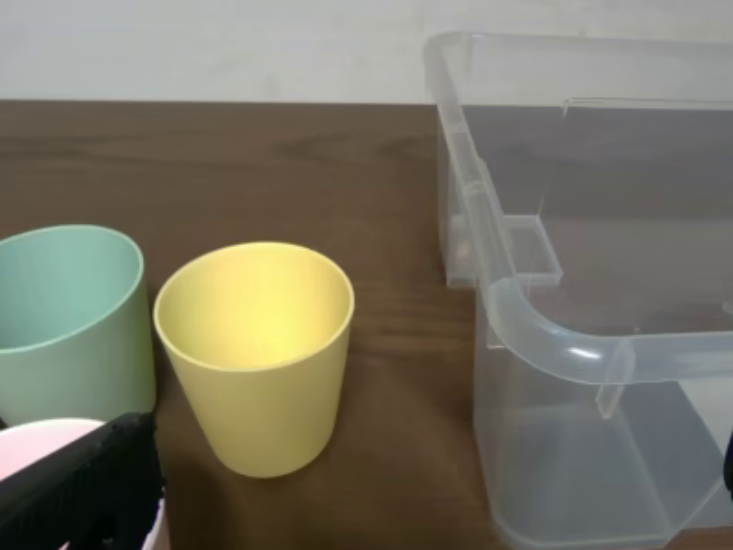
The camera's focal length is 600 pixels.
Is the container located at 728,208 neither left of the centre nor in the exact middle of the photo?
Options: no | yes
yes
Which side of the yellow cup located at 254,308 would I tap, left or right as seen in the image, to move it closer to the grey-green cup located at 37,311?
Options: left | right
right
From the camera's perspective, if the gripper moves sideways to knock the grey-green cup located at 37,311 aside, is the gripper side closest to the grey-green cup located at 37,311 its right or left?
Options: left | right
left
From the wrist camera's view, if the gripper slides left, is it moving away from or toward the yellow cup located at 254,308?
Options: away from | toward
toward
